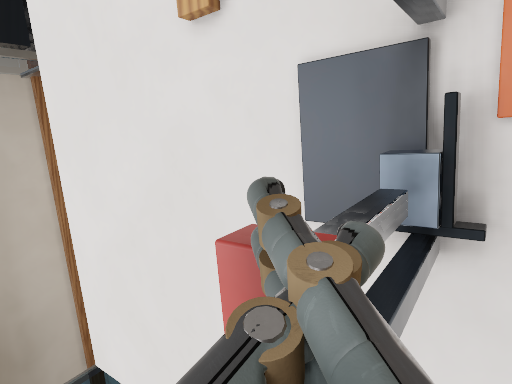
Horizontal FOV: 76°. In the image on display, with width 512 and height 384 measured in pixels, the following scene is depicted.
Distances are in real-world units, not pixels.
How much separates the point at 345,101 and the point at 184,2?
0.310 m

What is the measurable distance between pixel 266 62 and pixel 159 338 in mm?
695

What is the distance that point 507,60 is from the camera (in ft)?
1.035

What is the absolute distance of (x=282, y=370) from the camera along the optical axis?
6.4 centimetres

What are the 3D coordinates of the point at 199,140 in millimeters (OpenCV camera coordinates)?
(-103, -94, 596)

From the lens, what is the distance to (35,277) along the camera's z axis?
271.5 cm

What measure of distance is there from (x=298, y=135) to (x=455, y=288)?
0.277 meters

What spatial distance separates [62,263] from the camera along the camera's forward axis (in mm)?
2879

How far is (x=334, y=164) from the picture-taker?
1.434 feet

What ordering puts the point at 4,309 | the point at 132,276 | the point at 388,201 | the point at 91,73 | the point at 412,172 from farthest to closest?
the point at 4,309, the point at 132,276, the point at 91,73, the point at 412,172, the point at 388,201

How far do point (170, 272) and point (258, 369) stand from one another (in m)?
0.711

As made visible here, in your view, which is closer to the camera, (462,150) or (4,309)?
(462,150)

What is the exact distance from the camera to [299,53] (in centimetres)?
44.9

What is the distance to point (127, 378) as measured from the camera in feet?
3.166

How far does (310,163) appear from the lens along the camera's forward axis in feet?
1.503

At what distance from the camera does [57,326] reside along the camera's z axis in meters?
2.872

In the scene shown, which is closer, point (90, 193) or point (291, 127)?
point (291, 127)

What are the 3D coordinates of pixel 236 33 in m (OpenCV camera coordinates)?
(-0.030, -0.244, 0.503)

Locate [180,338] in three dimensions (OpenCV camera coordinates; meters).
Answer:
(-0.175, 0.339, 0.758)

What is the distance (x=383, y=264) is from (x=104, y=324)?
887 mm

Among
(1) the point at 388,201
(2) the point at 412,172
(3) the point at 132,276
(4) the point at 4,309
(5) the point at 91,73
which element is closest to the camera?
(1) the point at 388,201

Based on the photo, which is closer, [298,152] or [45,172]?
[298,152]

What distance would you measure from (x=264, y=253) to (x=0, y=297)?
322.4cm
